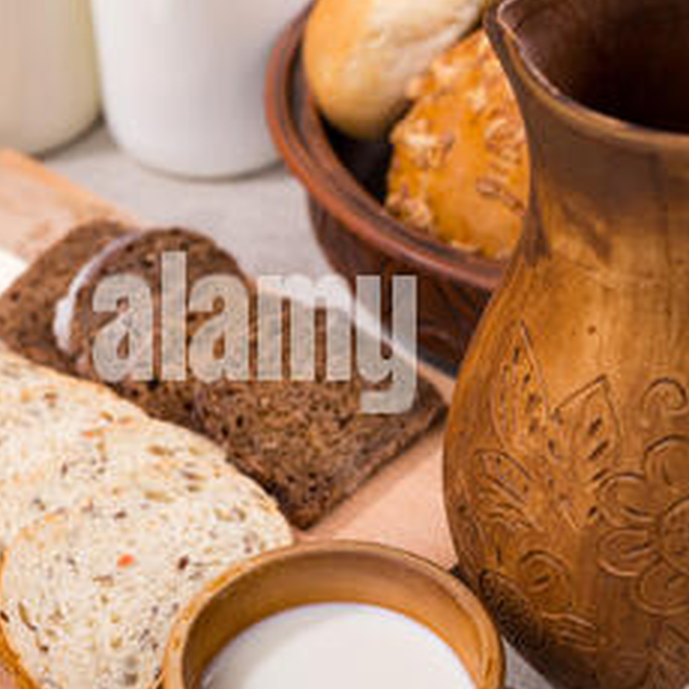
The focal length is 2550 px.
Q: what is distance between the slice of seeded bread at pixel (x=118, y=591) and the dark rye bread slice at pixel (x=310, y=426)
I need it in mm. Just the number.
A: 123
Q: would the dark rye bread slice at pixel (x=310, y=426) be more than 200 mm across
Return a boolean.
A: false
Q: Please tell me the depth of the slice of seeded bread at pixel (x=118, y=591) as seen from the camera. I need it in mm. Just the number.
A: 821
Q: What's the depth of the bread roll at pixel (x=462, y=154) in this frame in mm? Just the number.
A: 916
